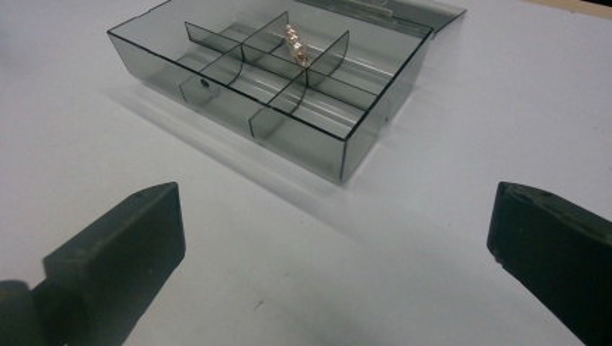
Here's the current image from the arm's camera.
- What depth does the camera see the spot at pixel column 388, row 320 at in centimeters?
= 14.0
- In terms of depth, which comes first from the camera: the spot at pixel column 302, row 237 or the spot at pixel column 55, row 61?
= spot at pixel column 302, row 237
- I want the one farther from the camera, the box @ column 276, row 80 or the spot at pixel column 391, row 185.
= box @ column 276, row 80
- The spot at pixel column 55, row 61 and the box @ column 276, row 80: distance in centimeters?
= 19.4
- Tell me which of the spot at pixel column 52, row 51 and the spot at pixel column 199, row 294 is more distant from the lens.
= spot at pixel column 52, row 51
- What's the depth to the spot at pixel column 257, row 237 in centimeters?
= 16.6
